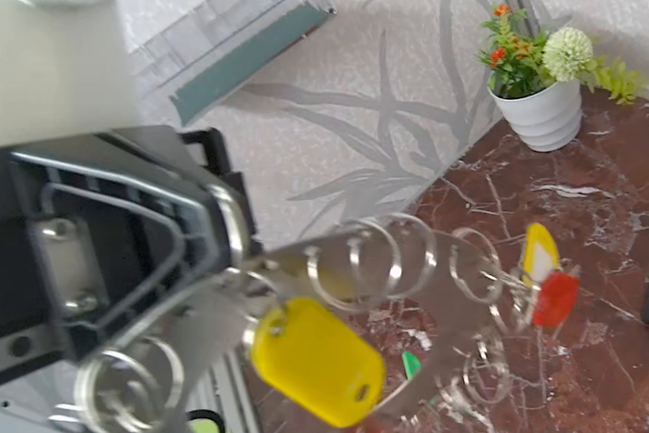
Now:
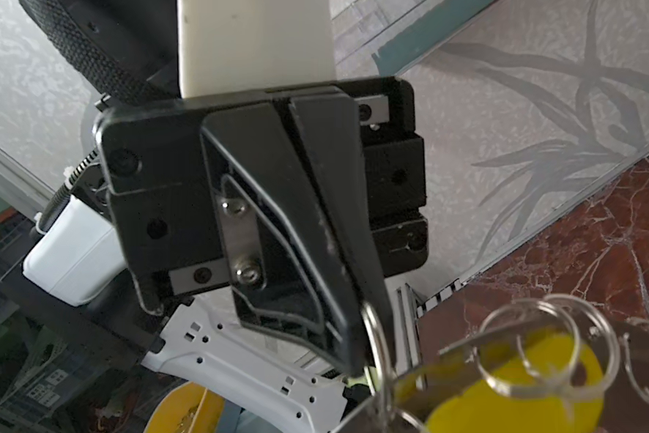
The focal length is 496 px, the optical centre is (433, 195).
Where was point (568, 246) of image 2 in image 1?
hidden
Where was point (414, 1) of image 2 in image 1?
[211, 44]
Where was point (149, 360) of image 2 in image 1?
out of view
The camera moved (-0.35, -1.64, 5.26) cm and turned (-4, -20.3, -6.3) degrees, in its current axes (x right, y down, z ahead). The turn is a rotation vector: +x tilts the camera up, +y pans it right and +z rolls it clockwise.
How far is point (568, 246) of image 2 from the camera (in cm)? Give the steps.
Match in image 1: hidden, so can't triangulate
Depth by eye ≈ 71.1 cm
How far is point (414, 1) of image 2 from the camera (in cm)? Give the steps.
Match in image 1: (211, 44)
Lens distortion: small, but non-square pixels can throw off triangulation
Depth by eye ≈ 63.5 cm
